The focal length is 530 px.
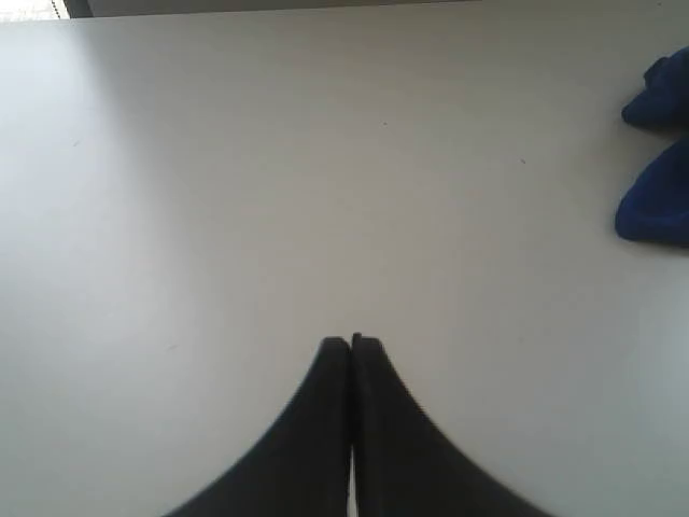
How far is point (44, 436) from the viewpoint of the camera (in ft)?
0.756

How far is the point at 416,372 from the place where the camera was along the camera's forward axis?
251mm

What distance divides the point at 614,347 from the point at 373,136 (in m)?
0.238

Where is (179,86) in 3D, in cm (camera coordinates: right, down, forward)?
(-15.5, -14.1, 50.7)

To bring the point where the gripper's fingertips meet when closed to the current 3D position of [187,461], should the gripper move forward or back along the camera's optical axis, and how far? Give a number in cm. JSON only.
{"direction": "forward", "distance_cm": 10.1}

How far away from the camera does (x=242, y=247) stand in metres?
0.323

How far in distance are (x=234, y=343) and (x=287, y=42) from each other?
0.424 meters

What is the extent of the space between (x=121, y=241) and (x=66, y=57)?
34.5cm

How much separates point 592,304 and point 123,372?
240 mm

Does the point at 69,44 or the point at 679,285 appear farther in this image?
the point at 69,44

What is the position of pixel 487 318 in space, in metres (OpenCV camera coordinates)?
(0.075, 0.043, 0.275)

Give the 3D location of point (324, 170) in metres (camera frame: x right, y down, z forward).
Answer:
(-0.013, -0.047, 0.387)

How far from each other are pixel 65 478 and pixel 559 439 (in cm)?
20.3

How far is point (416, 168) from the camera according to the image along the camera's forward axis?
386mm

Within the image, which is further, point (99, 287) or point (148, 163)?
point (148, 163)

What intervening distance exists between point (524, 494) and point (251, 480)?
176mm

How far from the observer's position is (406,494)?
0.207 ft

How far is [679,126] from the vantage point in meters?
0.414

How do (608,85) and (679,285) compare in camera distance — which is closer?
(679,285)

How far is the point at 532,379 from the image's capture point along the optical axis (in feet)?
0.810

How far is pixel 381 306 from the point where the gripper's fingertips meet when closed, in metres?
0.165

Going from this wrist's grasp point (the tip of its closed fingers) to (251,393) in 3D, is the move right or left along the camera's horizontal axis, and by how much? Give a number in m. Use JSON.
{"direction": "left", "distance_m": 0.044}

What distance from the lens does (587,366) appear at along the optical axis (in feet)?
0.825

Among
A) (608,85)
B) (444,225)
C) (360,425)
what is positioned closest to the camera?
(360,425)

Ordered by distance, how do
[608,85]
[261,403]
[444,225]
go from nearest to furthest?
[261,403]
[444,225]
[608,85]

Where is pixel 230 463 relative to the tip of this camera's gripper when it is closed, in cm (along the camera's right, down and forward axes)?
(-4.7, 6.2, 9.9)

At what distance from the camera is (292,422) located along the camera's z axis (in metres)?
0.081
